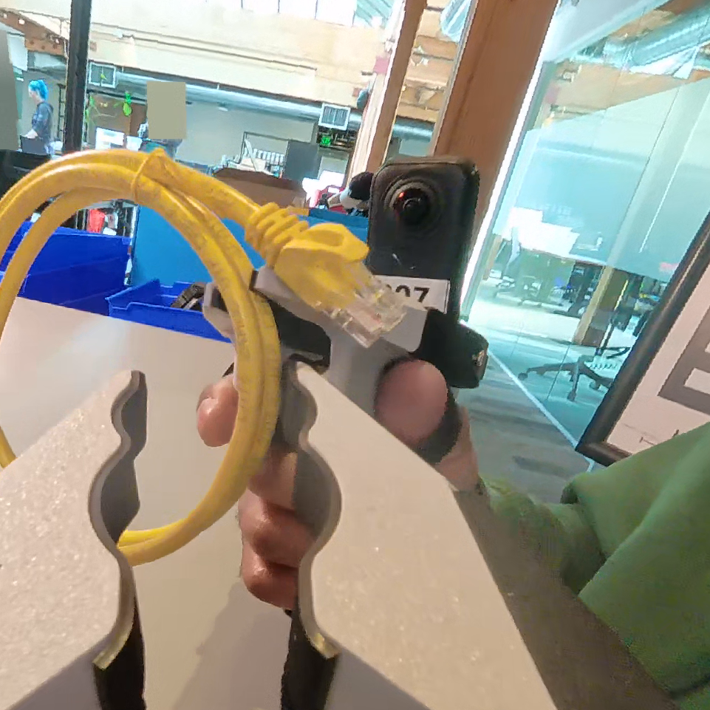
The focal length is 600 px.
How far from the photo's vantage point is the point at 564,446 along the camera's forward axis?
3.497 m

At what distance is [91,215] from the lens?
6.900 feet

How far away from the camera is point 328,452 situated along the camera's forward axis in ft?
0.339

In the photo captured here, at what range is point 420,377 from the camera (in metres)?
0.191

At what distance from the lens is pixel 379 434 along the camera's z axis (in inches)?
4.35

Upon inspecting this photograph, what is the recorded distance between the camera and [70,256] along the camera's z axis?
0.767 m

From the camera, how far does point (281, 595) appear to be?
0.216m

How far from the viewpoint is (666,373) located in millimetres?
730

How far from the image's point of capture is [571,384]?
4422mm
